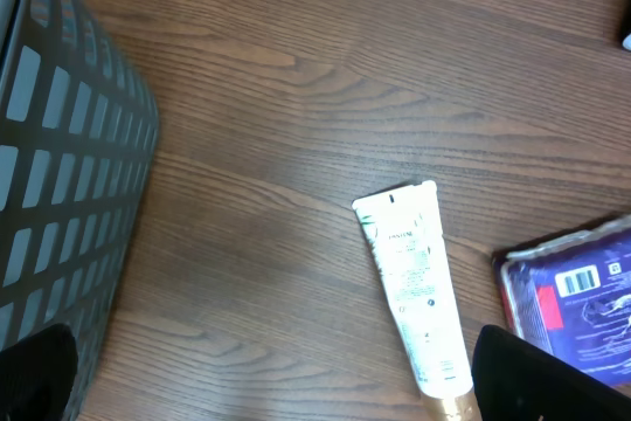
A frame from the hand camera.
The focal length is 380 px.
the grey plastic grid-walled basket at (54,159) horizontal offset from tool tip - Left by 9.8 centimetres.
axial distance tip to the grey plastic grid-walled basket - 9.6 centimetres.
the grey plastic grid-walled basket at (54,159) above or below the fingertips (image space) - Above.
